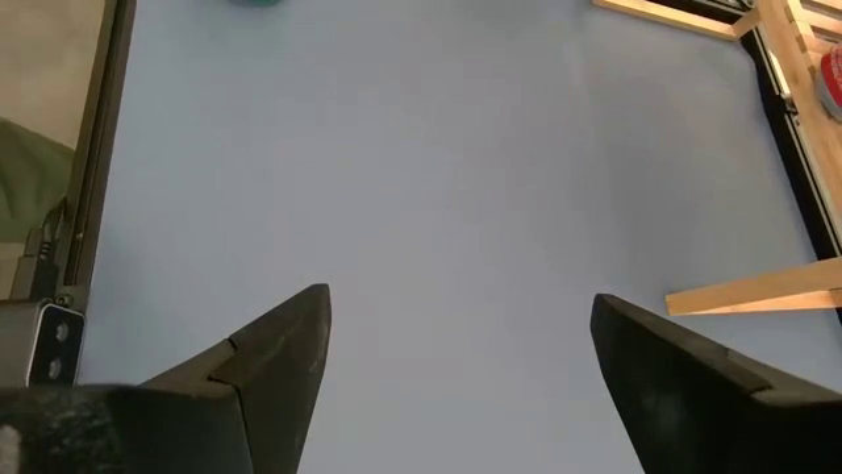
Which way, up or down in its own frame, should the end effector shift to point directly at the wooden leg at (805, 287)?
Down

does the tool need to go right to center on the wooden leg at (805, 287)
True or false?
True

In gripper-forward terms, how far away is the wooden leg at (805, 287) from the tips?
0.173 metres

